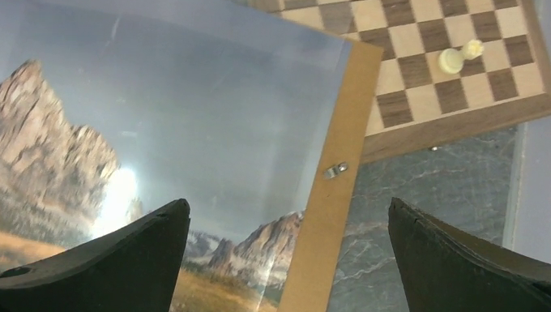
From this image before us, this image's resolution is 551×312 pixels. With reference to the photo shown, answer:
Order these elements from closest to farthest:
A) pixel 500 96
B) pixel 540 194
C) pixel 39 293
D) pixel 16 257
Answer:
pixel 39 293
pixel 16 257
pixel 500 96
pixel 540 194

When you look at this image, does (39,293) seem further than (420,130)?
No

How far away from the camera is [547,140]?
367 millimetres

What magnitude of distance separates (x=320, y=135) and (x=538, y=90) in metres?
0.239

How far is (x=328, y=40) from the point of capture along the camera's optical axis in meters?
0.300

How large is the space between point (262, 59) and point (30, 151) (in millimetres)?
190

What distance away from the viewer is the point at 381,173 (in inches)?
12.84

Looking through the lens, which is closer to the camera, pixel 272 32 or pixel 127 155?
pixel 127 155

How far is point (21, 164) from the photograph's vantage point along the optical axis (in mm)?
265

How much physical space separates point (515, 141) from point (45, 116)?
1.436ft

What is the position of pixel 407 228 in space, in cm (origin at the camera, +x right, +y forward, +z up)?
(4.7, 12.2, -2.6)

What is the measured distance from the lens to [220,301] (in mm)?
271

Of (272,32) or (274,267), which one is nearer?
(274,267)

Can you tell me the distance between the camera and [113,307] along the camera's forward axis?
3.46 inches

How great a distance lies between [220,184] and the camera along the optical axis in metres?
0.279

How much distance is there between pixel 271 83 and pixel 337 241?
141 mm

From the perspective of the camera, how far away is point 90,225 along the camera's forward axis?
266mm

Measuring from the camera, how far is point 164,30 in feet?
0.945

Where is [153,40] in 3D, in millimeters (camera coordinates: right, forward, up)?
(-97, 286, 93)

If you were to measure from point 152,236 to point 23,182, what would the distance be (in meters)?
0.210

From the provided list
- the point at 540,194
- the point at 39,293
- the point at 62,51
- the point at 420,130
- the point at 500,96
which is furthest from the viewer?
the point at 540,194

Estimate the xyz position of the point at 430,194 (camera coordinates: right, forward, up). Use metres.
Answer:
(0.151, 0.332, -0.037)

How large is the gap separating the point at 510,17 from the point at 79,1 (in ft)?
1.304
